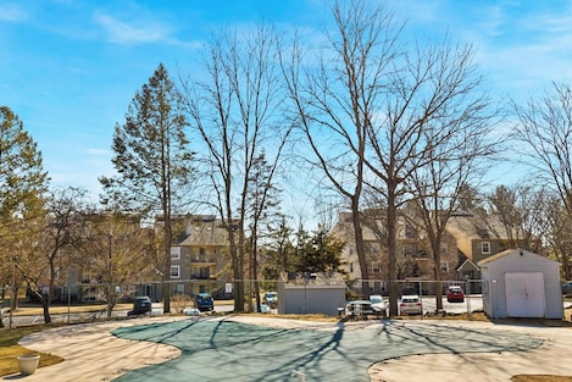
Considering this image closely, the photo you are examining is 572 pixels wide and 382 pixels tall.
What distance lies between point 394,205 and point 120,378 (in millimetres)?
16535

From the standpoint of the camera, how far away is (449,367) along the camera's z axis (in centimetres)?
1208

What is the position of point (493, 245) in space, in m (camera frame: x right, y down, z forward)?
(25.24, 6.67, 63.92)

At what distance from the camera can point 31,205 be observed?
25971 mm

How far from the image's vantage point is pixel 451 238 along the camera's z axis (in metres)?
60.2

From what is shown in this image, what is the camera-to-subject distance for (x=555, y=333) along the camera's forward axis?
18247 mm

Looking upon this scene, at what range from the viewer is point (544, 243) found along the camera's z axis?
55004 millimetres

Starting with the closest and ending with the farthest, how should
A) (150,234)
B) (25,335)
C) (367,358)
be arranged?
(367,358)
(25,335)
(150,234)

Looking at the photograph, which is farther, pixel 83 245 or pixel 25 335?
pixel 83 245

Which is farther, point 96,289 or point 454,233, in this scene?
point 454,233

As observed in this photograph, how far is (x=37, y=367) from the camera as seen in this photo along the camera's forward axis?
12396 mm

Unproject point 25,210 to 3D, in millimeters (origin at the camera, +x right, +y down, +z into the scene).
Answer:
(-13885, 1047, 26079)

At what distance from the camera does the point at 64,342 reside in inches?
652

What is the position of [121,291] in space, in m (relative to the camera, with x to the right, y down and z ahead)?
(-11.47, 6.96, 34.73)

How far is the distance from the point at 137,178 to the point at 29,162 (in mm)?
5809

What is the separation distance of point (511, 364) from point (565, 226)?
42.8 meters

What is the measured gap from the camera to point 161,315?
24460mm

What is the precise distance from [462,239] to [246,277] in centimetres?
3233

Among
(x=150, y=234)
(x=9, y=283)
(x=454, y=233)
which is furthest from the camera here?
(x=454, y=233)

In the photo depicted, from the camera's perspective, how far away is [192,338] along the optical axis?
657 inches

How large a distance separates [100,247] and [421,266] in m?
38.1

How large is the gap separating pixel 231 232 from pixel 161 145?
6447 millimetres

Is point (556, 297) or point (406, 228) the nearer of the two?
point (556, 297)
